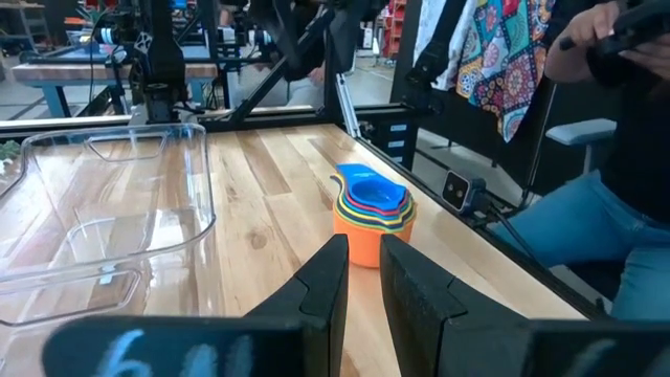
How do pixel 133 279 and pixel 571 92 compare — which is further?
pixel 571 92

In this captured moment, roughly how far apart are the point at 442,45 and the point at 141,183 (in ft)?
2.23

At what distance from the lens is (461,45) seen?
2846 mm

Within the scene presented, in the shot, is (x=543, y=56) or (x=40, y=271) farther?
(x=543, y=56)

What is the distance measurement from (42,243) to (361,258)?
1.114 ft

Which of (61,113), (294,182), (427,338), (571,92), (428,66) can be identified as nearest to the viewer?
(427,338)

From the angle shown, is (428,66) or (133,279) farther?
(428,66)

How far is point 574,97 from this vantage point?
6.316 ft

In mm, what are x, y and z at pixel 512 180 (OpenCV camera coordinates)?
(1287, -79, 2482)

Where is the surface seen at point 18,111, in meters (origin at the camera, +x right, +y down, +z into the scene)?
(-3.322, -0.832, 3.495)

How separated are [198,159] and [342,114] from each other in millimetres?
342

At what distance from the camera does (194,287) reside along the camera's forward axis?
31.0cm

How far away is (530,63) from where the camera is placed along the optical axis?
214.6cm

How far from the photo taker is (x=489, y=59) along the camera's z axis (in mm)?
2522

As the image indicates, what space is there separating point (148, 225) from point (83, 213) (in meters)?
0.10

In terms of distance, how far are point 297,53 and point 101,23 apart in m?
1.53

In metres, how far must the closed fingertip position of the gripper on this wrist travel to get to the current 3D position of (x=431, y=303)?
0.05

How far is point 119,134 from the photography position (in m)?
0.65

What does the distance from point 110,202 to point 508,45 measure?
2605 mm

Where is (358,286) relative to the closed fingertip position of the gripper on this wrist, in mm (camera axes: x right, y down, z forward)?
(10, 71, 212)

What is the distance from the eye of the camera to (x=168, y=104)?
25.69 inches

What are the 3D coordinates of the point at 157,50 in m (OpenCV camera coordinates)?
(-0.318, -0.248, 0.593)

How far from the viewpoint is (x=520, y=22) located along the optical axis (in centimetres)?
220.1

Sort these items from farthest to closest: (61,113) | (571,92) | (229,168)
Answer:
1. (571,92)
2. (61,113)
3. (229,168)

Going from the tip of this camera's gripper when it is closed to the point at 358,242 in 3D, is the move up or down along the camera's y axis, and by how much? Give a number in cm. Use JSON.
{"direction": "down", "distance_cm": 3.0}

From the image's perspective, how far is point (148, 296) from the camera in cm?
29.7

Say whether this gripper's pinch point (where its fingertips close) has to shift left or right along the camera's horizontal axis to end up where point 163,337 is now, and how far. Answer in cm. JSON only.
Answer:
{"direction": "left", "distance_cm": 2.8}
